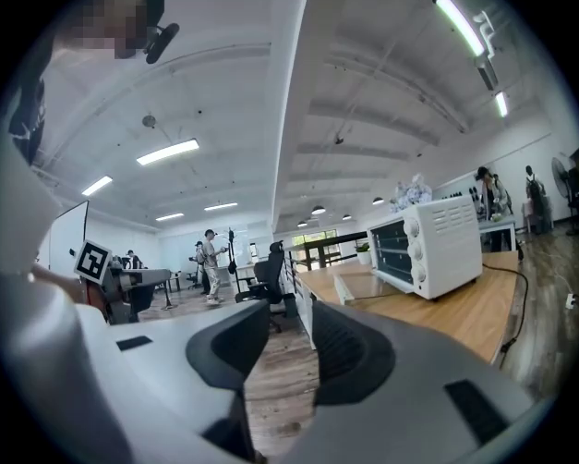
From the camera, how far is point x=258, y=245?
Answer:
Around 233.4 inches.
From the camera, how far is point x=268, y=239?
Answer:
Around 238.2 inches.
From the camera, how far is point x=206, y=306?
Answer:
Around 111.2 inches.
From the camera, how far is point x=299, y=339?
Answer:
Around 49.7 inches.
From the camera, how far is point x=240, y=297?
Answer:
Around 66.9 inches.
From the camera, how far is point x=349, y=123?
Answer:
Around 109.2 inches.
